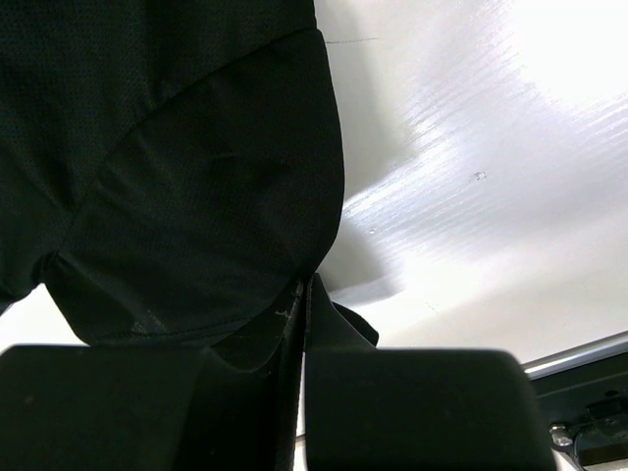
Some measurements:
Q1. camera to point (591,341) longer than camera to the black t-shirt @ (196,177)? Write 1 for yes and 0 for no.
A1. 1

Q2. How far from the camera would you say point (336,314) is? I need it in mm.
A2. Roughly 102mm

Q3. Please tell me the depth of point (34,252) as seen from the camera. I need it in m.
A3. Roughly 0.18m

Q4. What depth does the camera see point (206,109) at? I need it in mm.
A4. Roughly 131mm

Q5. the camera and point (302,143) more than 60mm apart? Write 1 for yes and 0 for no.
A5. 1

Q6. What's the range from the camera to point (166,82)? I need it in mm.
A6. Roughly 127mm

